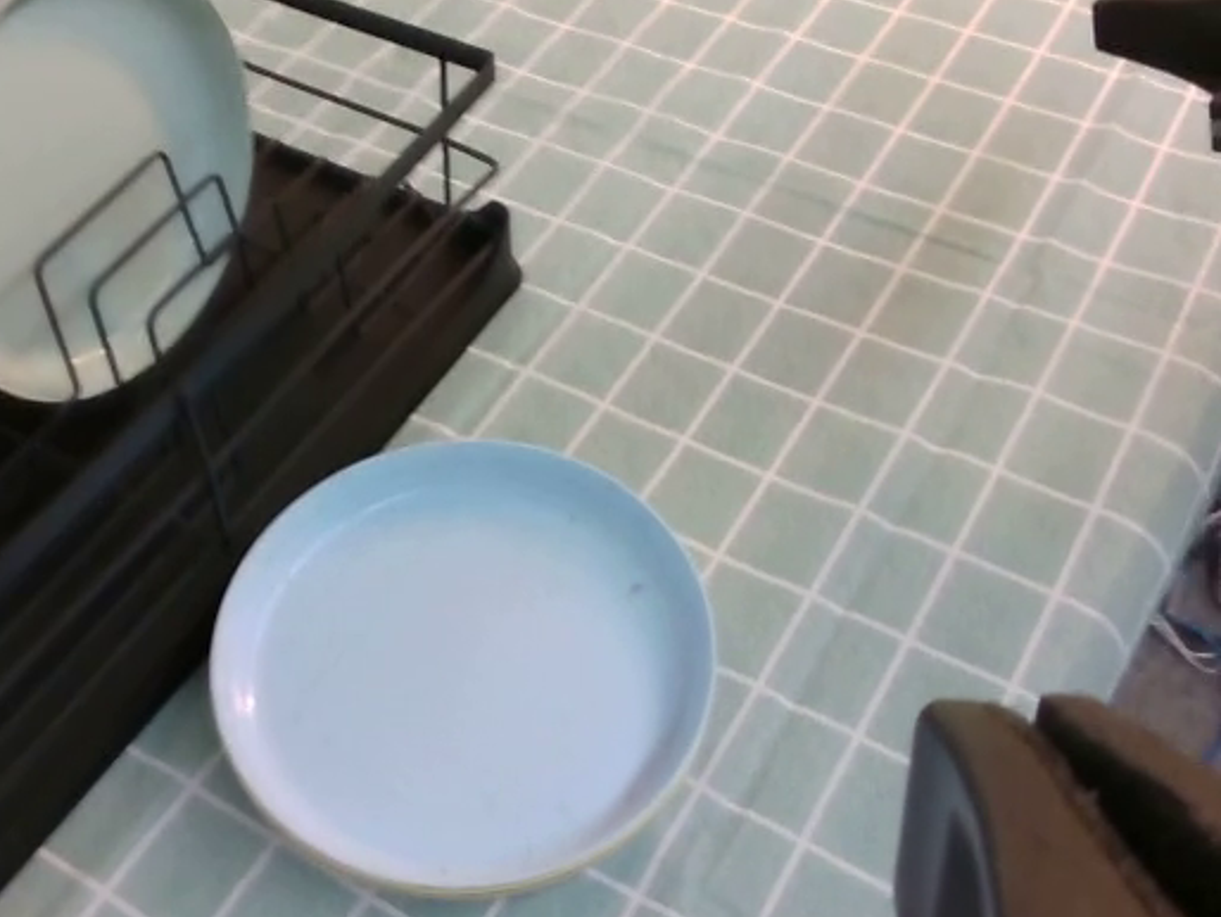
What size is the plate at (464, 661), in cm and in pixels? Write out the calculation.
Real size ≈ 18.7 cm
Opposite edges: (210, 668), (713, 668)
Apparent size = 713 - 210 = 503 px
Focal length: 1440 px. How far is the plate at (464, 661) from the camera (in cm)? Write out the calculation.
Distance = focal length · real size / apparent size = 1440 · 18.7 / 503 = 53.5 cm
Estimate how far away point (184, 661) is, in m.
0.57
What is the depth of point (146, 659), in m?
0.56
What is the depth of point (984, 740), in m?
0.10
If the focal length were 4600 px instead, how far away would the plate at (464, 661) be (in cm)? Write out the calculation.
Distance = focal length · real size / apparent size = 4600 · 18.7 / 503 = 171.0 cm
